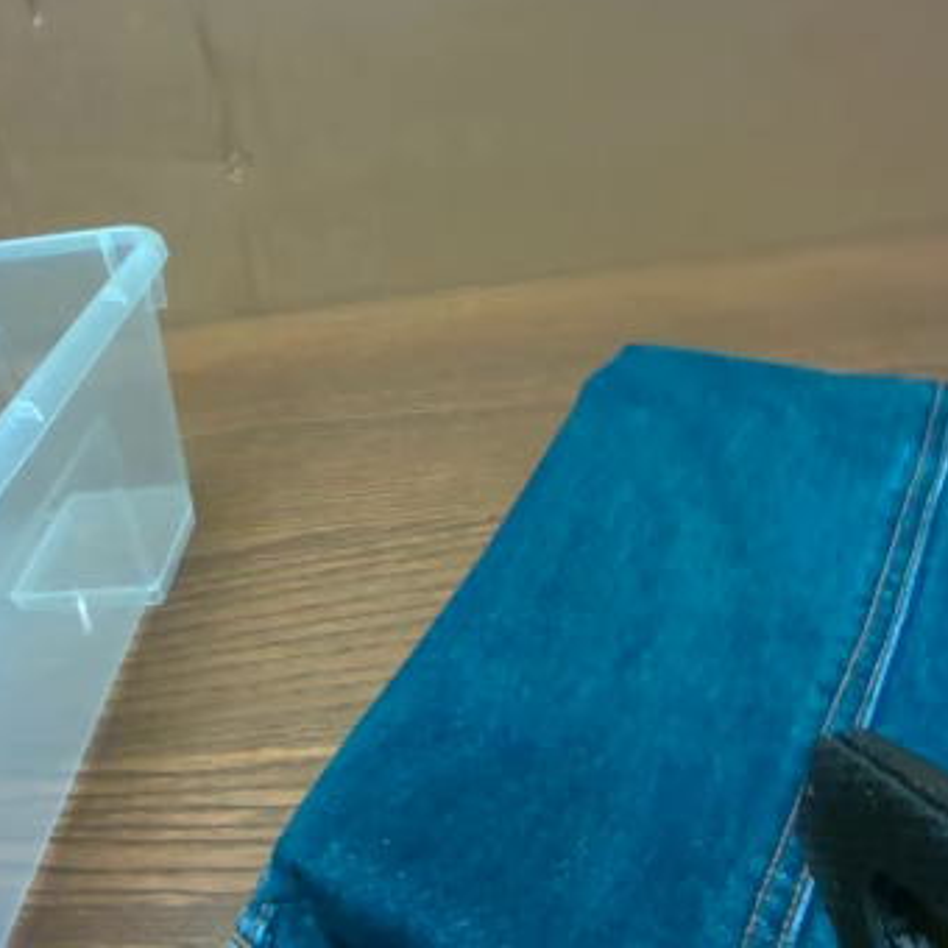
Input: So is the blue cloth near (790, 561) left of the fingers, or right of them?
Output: right
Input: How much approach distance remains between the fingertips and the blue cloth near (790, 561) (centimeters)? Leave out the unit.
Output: 17.4
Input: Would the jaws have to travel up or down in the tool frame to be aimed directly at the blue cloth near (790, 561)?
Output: down
